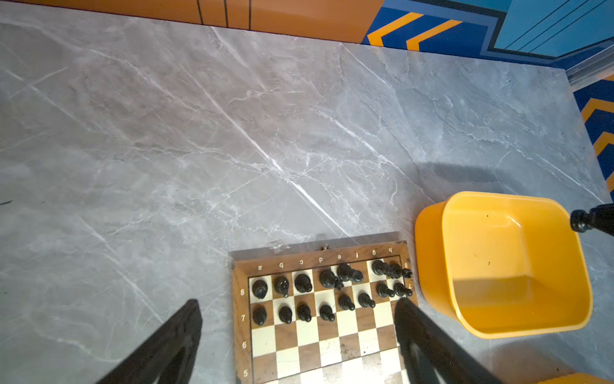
Operator: Is the gap between the gripper fingertips and the board located at (346, 349) larger than 30 cm, measured in a straight line? Write 1 for yes and 0 for no.
Robot: 0
Operator: The board located at (346, 349) stays put; if you carried the yellow tray located at (504, 275) there, would you move it right or left across the image?
Robot: left
Operator: If the yellow tray located at (504, 275) is your reference, is the board located at (346, 349) up or down in this image?
Robot: down
